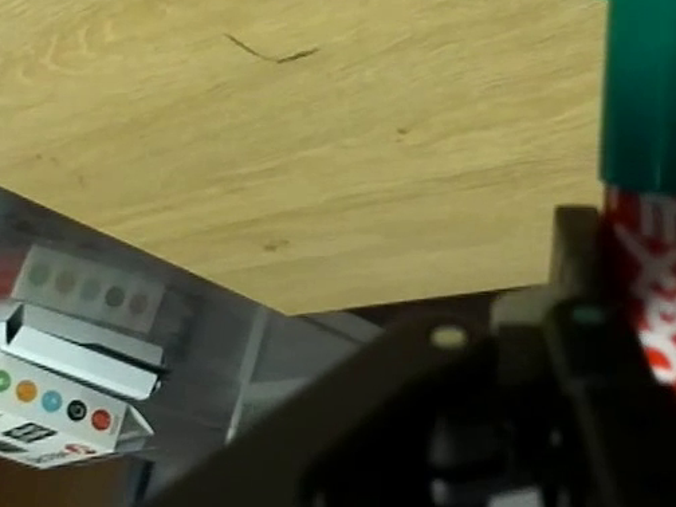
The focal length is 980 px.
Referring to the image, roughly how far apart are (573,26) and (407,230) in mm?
222

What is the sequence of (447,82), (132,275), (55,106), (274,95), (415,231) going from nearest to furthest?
1. (447,82)
2. (274,95)
3. (55,106)
4. (415,231)
5. (132,275)

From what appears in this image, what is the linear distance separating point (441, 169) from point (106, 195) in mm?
225

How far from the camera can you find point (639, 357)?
11.5cm

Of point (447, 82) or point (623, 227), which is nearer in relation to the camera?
point (623, 227)

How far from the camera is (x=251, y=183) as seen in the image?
536 millimetres

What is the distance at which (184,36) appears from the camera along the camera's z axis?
0.412 m

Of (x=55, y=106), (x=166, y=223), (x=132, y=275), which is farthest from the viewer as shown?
(x=132, y=275)

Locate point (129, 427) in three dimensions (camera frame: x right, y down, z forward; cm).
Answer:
(-21.5, 18.0, 108.3)

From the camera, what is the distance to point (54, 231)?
31.89 inches

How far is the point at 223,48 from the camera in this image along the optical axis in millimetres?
412

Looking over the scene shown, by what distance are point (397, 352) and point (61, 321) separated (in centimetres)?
94.3

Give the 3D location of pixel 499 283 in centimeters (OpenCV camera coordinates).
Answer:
(9.9, 1.8, 59.6)

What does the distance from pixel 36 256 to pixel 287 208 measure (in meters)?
0.394

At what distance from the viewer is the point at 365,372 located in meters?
0.114

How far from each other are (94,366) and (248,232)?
0.496 meters

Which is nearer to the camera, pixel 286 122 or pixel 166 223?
pixel 286 122

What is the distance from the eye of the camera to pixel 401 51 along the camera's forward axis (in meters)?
0.382

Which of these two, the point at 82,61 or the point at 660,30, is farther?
the point at 82,61

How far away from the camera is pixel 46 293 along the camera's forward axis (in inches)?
38.09

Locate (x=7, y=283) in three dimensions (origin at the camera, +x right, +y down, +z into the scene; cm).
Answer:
(-29.8, 2.5, 94.5)

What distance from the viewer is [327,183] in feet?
1.686

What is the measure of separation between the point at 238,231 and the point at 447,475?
1.619 feet
